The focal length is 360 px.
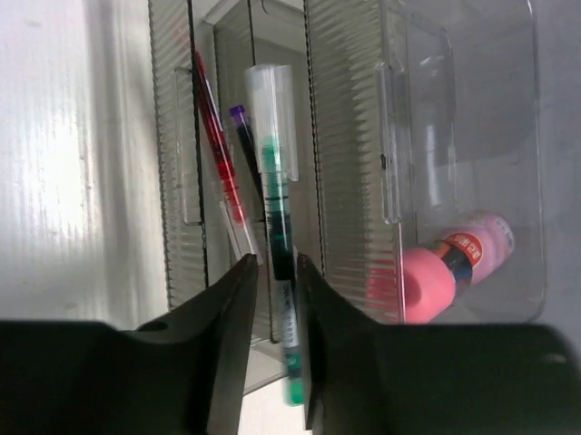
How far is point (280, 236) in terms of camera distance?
14.3 centimetres

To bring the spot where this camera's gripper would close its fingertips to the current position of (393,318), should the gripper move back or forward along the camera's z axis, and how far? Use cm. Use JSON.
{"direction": "forward", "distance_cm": 2.1}

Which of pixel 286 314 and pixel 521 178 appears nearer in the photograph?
pixel 286 314

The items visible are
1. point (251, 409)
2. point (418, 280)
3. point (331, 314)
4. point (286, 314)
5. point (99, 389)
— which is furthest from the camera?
point (251, 409)

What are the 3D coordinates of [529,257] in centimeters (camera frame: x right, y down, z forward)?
(21.6, 3.2, 31.8)

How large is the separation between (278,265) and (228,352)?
0.053 metres

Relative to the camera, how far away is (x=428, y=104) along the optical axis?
0.342 meters

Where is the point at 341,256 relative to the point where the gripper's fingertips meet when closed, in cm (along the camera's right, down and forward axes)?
(3.5, 0.2, 4.8)

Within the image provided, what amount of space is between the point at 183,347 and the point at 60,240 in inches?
7.81

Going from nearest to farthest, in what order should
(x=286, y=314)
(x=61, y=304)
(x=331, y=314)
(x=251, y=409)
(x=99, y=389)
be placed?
(x=99, y=389) → (x=331, y=314) → (x=286, y=314) → (x=61, y=304) → (x=251, y=409)

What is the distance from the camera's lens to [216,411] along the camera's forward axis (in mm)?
80

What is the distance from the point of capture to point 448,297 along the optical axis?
20.2 centimetres

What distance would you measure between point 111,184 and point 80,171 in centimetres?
1.9

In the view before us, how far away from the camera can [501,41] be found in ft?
1.026

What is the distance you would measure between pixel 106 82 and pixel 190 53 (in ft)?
0.347

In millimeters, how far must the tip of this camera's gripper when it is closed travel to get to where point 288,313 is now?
22

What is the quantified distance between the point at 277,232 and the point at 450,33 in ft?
1.070

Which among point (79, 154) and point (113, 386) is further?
point (79, 154)

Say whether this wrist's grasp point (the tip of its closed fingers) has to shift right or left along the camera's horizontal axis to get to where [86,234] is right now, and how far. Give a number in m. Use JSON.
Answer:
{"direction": "left", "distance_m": 0.122}

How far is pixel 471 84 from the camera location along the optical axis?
0.333m

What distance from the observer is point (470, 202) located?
1.108ft

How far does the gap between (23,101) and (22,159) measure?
0.033 meters

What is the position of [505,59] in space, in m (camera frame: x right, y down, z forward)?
(0.190, -0.146, 0.312)

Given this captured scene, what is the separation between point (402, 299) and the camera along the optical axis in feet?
0.549

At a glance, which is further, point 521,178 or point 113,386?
point 521,178

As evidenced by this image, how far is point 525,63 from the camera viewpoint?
30.0cm

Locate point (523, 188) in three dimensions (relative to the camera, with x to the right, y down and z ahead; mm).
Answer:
(205, -31, 311)
